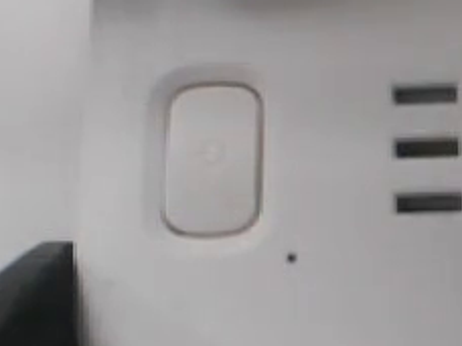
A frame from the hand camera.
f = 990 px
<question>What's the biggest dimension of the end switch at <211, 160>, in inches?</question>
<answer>0.7 inches or so.</answer>
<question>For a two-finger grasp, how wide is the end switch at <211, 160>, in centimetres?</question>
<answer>About 1.1 centimetres, judging by the image.</answer>
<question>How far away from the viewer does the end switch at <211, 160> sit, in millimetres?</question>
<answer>Roughly 111 millimetres.</answer>
